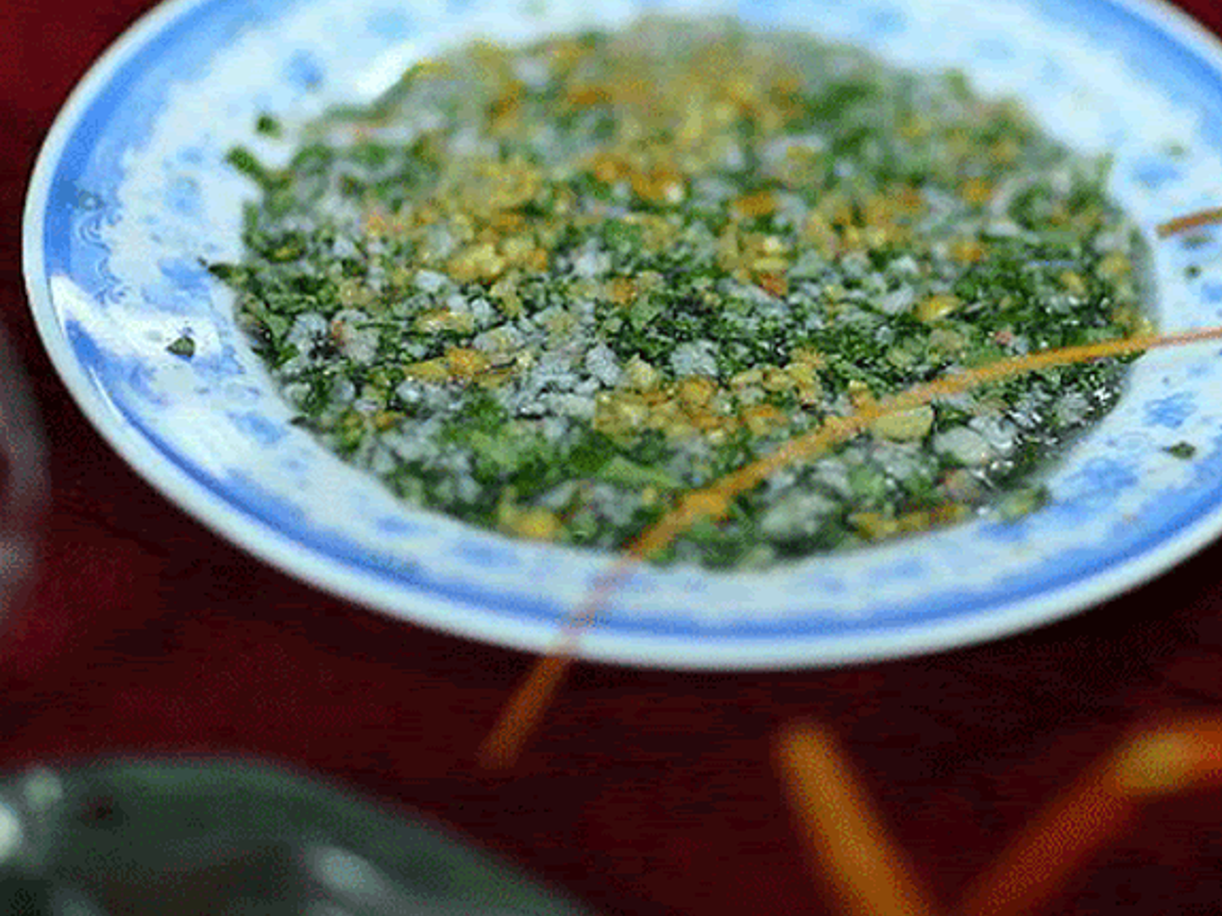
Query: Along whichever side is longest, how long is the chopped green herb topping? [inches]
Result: 6.5
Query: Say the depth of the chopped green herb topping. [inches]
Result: 21.6
